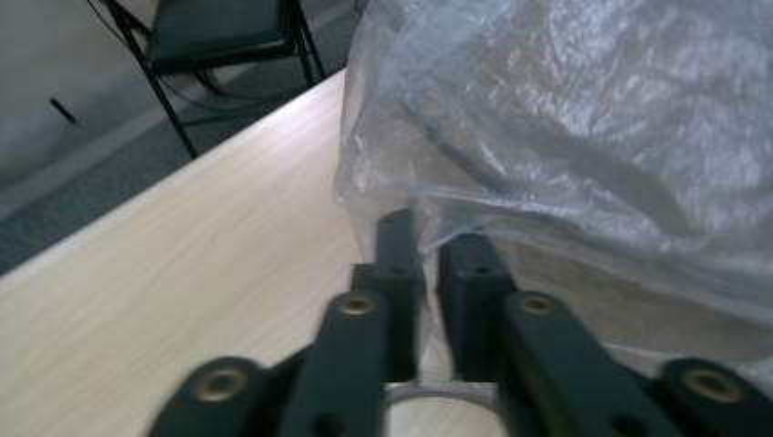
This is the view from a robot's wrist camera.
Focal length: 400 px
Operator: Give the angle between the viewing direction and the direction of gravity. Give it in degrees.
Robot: Roughly 33 degrees
